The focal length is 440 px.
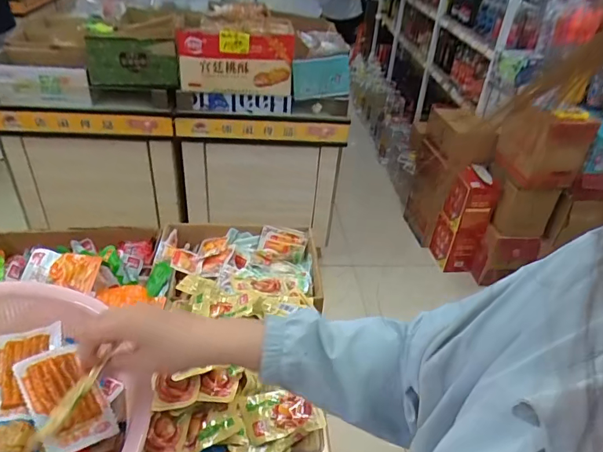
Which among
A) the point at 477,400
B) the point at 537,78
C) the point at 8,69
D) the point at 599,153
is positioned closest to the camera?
the point at 477,400

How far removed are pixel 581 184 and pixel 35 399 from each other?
7.481ft

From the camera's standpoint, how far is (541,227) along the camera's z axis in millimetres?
2177

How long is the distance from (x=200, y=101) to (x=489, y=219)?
1497mm

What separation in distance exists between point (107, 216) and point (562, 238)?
2.185 metres

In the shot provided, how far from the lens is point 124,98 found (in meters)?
1.659

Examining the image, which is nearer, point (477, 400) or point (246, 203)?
point (477, 400)

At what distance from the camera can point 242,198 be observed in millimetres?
2029

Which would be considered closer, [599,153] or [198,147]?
[198,147]

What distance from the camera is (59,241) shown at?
3.417 ft

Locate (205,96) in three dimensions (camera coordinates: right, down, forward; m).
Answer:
(-0.356, -0.482, 1.657)

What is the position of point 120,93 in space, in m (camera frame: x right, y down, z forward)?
(-0.668, -0.490, 1.649)

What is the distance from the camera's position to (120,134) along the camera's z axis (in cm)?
171.5

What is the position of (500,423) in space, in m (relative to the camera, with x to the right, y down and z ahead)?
(0.116, 0.116, 0.258)

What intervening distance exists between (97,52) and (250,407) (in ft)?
4.725

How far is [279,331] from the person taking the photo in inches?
16.95

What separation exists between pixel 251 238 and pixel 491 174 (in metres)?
1.601

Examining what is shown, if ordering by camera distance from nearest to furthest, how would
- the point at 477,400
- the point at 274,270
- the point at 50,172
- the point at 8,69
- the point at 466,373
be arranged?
the point at 477,400 < the point at 466,373 < the point at 274,270 < the point at 8,69 < the point at 50,172

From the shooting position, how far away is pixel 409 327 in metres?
0.436

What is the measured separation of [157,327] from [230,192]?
1.595 metres

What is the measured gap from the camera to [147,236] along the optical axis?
1.073 m

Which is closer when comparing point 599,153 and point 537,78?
point 599,153

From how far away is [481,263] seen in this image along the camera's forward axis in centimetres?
238.3
